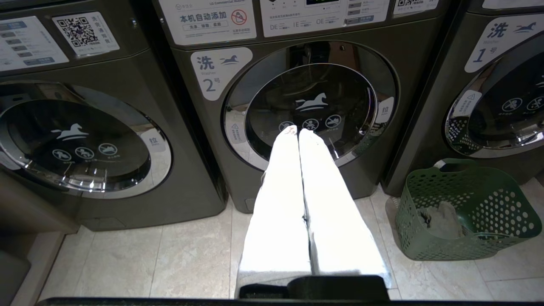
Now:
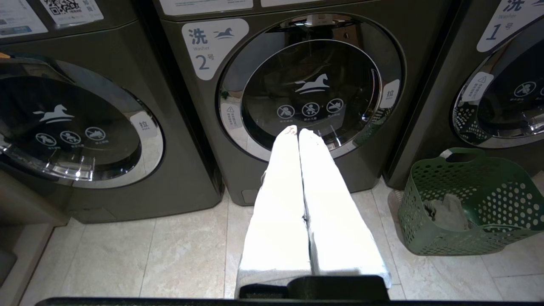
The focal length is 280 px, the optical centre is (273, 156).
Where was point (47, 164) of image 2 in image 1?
[64, 177]
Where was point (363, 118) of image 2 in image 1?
[360, 131]
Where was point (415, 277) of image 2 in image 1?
[411, 282]
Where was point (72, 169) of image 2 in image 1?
[86, 181]
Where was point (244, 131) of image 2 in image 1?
[247, 145]
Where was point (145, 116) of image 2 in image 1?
[155, 133]
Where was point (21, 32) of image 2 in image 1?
[44, 62]
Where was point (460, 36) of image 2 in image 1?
[450, 58]
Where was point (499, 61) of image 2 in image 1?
[486, 80]
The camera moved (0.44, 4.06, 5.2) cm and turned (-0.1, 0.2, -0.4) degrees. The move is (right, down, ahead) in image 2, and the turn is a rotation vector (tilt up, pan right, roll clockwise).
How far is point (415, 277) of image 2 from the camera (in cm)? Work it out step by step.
In image 1: (411, 282)
Lens distortion: small
With the camera's turn undone = (411, 282) rotated by (0.1, -0.2, 0.4) degrees = (409, 282)
Parallax in x = 409 − 415 = -6 px, too small to triangulate
Depth by eye ≈ 106.7 cm
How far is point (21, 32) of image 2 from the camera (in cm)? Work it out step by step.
In image 1: (44, 62)
Lens distortion: small
With the camera's turn undone = (44, 62) rotated by (0.1, -0.2, 0.4) degrees = (43, 60)
Parallax in y = 60 − 32 = 28 px
Pixels from centre = 60 − 156 = -96 px
Depth = (focal length × move down − pixels from centre × move ahead) / parallax = (280 × 4.06 − (-96) × 5.2) / 28 = (1136.8 − (-499.2)) / 28 = 1636 / 28 = 58.4 cm
